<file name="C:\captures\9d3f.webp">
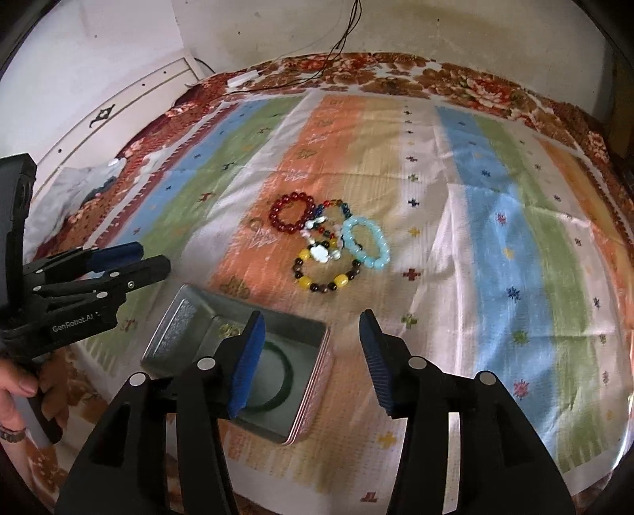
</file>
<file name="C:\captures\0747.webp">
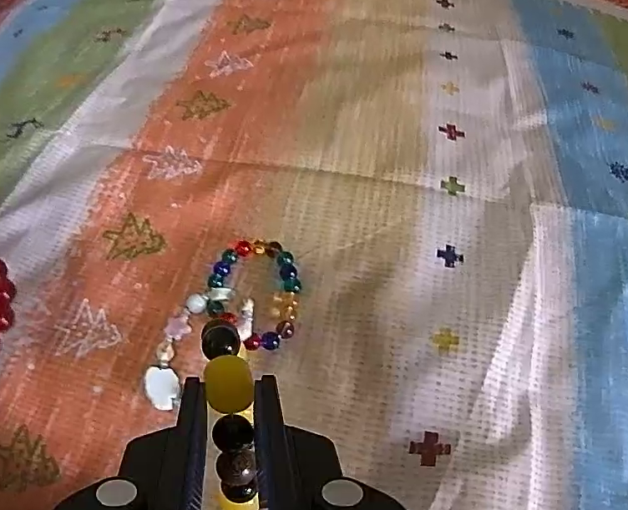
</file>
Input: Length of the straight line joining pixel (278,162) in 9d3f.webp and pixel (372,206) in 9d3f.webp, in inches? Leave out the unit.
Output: 8.0
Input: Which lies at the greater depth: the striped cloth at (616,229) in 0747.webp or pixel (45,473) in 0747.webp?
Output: striped cloth at (616,229) in 0747.webp
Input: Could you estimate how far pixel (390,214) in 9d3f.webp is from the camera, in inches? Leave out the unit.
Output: 12.1
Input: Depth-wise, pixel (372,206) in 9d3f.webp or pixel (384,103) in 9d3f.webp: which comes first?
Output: pixel (372,206) in 9d3f.webp
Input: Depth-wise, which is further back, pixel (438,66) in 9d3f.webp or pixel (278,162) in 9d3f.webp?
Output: pixel (438,66) in 9d3f.webp
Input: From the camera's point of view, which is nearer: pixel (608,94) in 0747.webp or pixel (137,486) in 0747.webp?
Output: pixel (137,486) in 0747.webp
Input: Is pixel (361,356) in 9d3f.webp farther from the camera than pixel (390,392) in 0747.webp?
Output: No.
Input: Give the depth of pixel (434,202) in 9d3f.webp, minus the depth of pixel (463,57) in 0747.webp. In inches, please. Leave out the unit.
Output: -5.0
